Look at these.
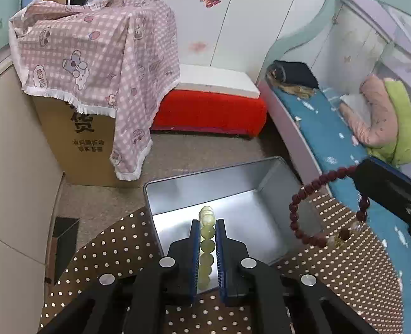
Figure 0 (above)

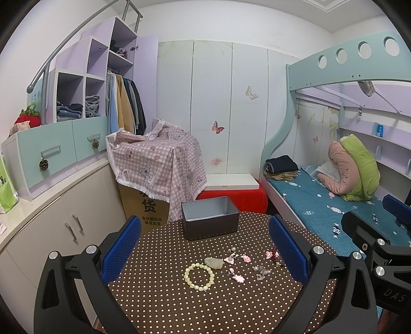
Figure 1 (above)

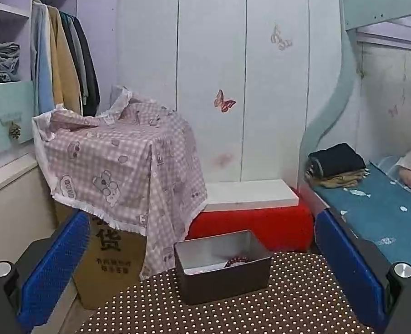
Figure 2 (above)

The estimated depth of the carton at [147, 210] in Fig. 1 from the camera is 1043 millimeters.
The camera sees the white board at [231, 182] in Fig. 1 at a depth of 1521 millimeters.
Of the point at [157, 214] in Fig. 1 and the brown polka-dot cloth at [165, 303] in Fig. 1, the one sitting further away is the point at [157, 214] in Fig. 1.
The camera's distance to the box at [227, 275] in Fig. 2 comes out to 412 millimeters.
